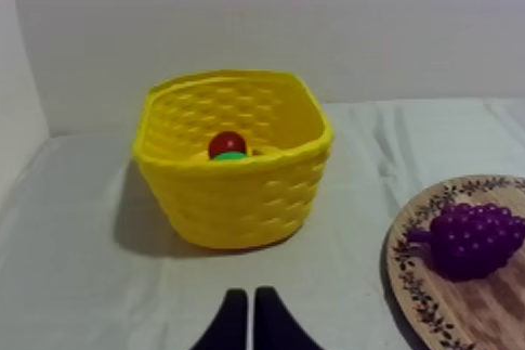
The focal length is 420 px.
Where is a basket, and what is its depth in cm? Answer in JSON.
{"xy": [234, 201], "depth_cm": 37.9}
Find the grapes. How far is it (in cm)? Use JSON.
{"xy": [474, 238], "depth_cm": 34.1}
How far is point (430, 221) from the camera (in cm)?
41.5
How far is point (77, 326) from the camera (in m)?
0.36
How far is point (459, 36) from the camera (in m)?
0.63
